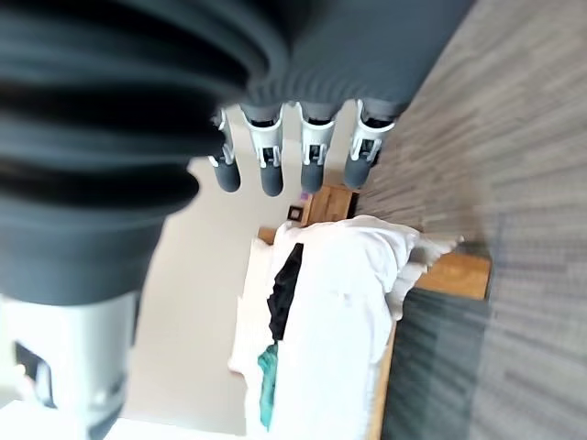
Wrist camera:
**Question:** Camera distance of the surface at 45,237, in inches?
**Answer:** 2.7in

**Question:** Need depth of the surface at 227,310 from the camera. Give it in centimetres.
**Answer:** 219.4cm

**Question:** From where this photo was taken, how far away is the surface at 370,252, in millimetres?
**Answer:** 791mm

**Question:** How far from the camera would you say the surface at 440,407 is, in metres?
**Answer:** 0.963m

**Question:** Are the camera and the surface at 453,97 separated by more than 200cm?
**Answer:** No

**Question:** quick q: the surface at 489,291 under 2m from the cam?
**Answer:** Yes

